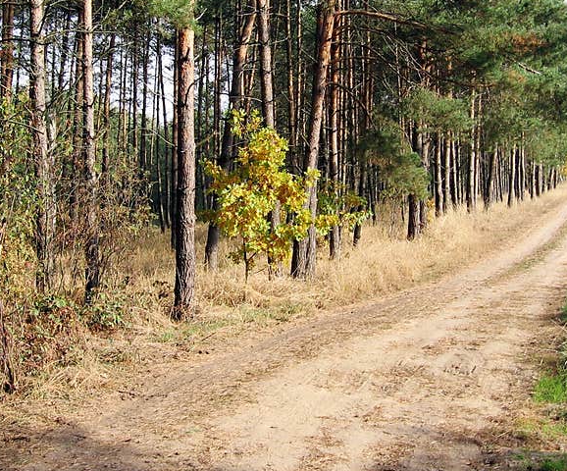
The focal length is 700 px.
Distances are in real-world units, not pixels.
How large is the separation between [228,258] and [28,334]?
30.1ft

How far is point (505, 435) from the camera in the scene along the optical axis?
22.7 ft

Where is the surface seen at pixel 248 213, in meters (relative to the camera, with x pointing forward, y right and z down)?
(12.99, -0.65, -0.41)

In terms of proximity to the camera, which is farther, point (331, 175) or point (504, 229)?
point (504, 229)

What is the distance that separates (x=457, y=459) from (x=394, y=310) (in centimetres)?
704

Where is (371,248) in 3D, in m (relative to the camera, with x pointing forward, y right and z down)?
(20.31, 2.57, 0.38)

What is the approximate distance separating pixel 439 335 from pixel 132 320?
4.93m

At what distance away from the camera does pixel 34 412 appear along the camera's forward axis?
25.1 feet

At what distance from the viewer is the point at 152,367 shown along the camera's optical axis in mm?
9587

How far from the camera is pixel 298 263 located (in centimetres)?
1611

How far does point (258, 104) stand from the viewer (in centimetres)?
2856

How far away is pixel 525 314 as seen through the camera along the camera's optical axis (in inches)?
499

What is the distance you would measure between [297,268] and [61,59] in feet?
33.5

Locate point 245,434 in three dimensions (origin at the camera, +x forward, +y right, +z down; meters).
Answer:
(7.06, -0.38, 1.99)

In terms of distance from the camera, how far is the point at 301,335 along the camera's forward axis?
11513mm

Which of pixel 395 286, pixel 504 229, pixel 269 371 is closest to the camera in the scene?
pixel 269 371

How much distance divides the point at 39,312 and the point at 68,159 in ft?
8.55

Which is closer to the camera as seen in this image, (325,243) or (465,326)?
(465,326)

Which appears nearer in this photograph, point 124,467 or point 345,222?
point 124,467

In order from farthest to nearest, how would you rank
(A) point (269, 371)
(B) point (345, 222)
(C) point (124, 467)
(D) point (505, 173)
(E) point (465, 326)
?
(D) point (505, 173) > (B) point (345, 222) > (E) point (465, 326) > (A) point (269, 371) > (C) point (124, 467)

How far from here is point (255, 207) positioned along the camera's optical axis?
12.9m

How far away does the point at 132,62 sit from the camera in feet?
99.9

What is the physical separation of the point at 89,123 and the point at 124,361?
15.1ft
